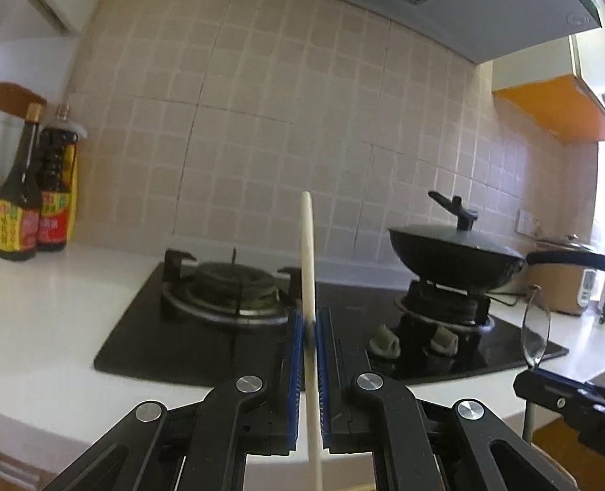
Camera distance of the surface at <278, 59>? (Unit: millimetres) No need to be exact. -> 702 millimeters.
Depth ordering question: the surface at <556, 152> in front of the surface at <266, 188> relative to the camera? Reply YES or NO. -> NO.
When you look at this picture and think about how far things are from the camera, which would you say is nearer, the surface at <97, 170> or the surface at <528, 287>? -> The surface at <97, 170>.
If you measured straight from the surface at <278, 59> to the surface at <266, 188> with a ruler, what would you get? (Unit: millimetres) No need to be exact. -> 329 millimeters.
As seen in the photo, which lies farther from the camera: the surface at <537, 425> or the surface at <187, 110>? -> The surface at <187, 110>.
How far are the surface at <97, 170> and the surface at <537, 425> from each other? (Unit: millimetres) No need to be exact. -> 949 millimeters.
